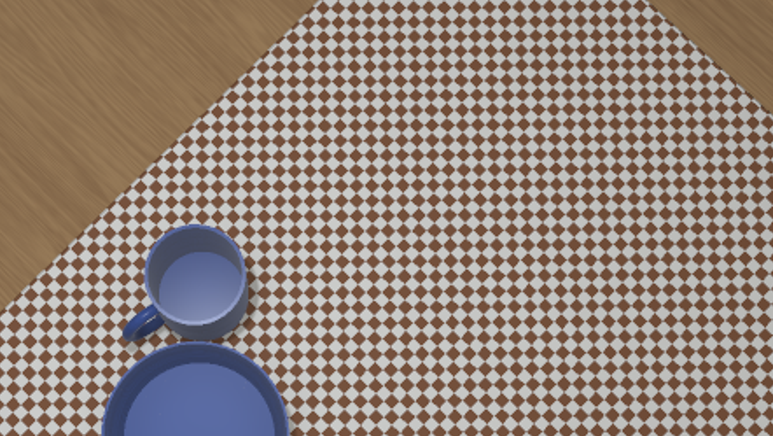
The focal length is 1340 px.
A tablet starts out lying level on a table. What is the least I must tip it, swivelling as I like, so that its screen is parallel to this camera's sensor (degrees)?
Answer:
13
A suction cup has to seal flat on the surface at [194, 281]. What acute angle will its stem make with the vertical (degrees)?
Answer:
0
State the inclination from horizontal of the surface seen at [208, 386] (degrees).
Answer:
0
